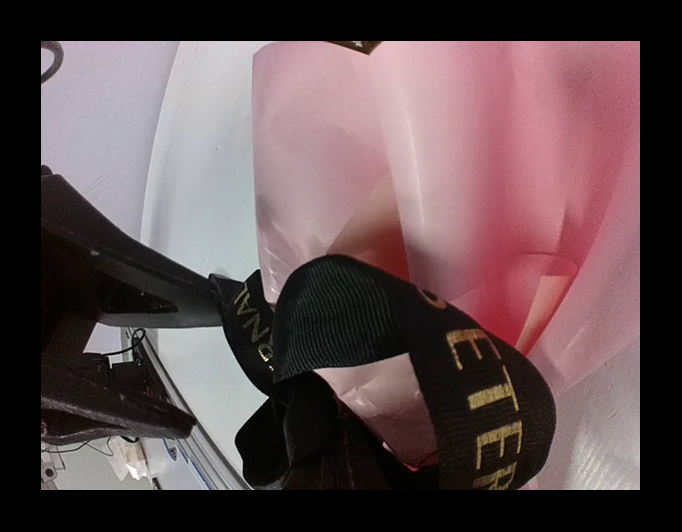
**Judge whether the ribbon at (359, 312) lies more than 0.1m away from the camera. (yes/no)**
no

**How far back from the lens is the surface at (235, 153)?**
0.281m

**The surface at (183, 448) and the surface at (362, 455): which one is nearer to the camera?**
the surface at (362, 455)

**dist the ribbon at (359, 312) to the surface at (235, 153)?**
0.261m

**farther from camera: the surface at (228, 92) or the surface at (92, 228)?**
the surface at (228, 92)

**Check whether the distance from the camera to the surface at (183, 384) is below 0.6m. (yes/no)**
yes

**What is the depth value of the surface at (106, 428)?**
0.069m

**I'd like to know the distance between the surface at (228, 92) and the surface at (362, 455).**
0.352m

